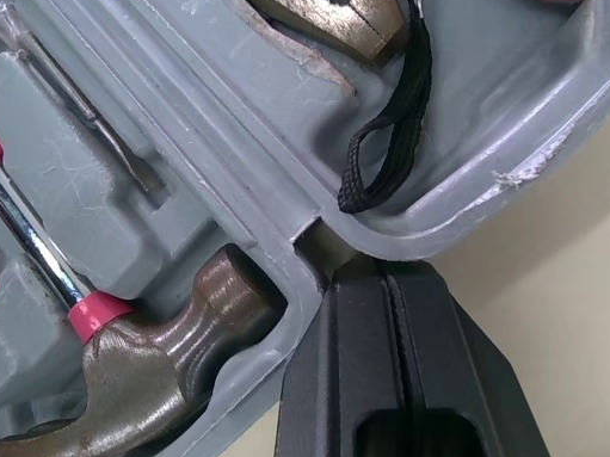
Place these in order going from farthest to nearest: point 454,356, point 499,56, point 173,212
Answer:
point 173,212, point 499,56, point 454,356

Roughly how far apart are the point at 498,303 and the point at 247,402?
54 mm

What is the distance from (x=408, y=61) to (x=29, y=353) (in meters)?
0.10

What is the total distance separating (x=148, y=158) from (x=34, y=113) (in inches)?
1.23

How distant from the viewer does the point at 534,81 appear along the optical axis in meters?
0.08

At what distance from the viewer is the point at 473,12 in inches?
3.41

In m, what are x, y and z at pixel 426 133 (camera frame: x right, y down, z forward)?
(0.024, -0.018, 0.089)

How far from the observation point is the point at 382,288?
79 millimetres

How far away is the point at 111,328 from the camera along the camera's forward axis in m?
0.10

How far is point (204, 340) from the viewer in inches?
3.84

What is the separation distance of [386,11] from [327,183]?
1.34 inches

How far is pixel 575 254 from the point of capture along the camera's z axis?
92 millimetres

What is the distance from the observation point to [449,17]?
0.09 meters

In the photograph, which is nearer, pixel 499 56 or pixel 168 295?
pixel 499 56

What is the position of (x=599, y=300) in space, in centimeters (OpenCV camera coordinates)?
(5.9, 1.4, 9.0)

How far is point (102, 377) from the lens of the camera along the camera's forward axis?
4.07 inches

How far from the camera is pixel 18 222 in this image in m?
0.12

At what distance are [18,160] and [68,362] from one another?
0.05m

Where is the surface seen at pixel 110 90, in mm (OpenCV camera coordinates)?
(-42, -30, 104)

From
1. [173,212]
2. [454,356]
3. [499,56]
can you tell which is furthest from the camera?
[173,212]

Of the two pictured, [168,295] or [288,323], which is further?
[168,295]
